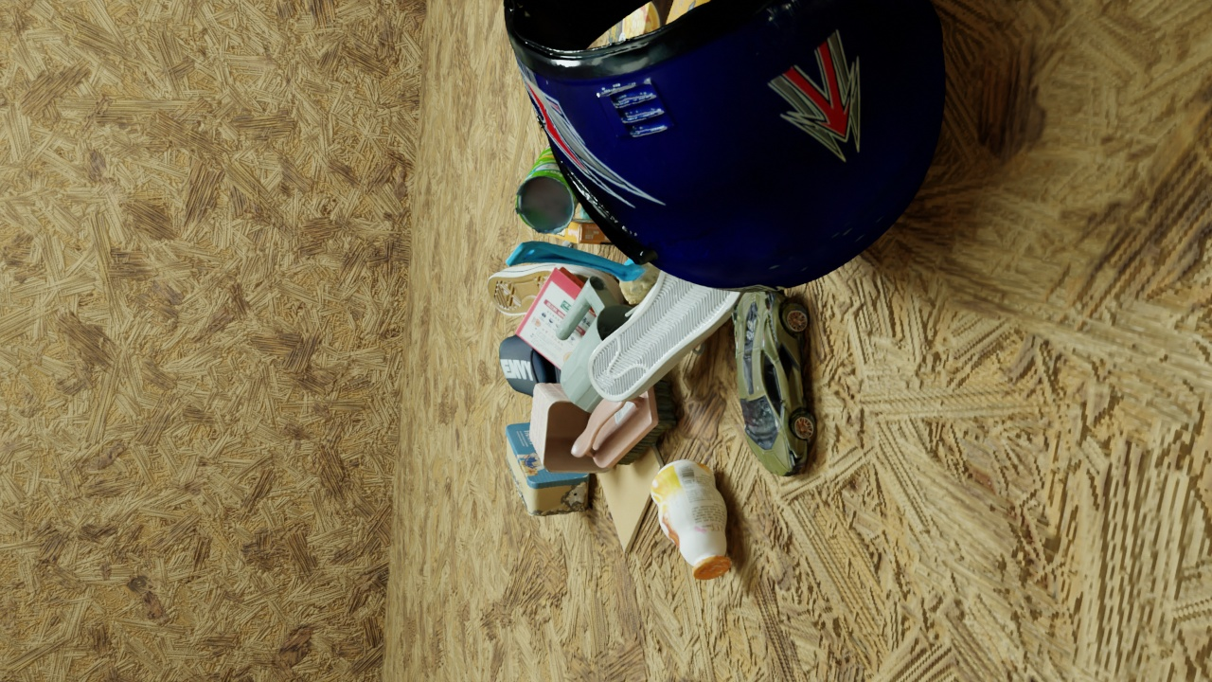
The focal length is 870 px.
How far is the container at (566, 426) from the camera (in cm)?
108.3
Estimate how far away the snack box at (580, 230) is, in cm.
108.9
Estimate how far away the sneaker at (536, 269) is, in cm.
114.2
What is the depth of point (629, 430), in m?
0.92
